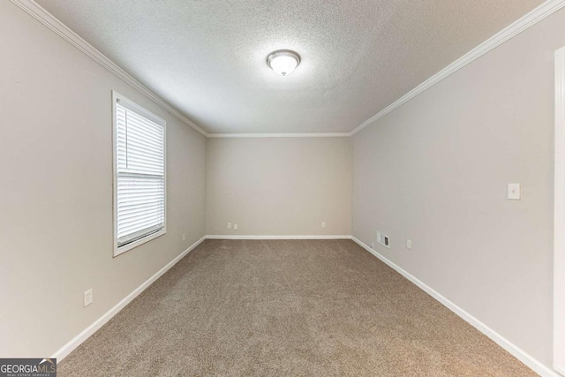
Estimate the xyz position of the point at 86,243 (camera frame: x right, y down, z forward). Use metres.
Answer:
(-1.67, 0.47, 1.83)

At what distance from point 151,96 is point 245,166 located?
8.04 ft

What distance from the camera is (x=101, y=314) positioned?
1.95 metres

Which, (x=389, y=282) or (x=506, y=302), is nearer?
(x=506, y=302)

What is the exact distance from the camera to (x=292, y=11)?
1447 millimetres

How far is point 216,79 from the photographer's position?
2.39 meters

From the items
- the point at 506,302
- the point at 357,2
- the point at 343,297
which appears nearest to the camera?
the point at 357,2

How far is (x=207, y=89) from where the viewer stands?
2.65 m

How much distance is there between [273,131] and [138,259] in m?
3.42

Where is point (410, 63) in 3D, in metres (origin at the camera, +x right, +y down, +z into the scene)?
(1.25, -1.22, 2.09)

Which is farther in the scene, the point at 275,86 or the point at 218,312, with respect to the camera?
the point at 275,86

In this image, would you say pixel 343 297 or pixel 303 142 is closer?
pixel 343 297

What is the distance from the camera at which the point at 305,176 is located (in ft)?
16.4

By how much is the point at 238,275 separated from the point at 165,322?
3.73 feet

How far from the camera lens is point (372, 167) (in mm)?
3963

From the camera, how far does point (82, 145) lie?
1791 millimetres

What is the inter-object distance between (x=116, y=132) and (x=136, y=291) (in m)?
1.77

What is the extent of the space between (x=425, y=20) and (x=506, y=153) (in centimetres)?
120

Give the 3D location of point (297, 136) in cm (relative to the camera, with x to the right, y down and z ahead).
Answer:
(34, -121, 497)

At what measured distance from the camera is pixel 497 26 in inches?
63.0

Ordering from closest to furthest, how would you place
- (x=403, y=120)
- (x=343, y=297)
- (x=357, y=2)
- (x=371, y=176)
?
(x=357, y=2) → (x=343, y=297) → (x=403, y=120) → (x=371, y=176)

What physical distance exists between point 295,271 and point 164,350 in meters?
1.87

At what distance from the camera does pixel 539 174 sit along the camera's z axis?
1.49 metres
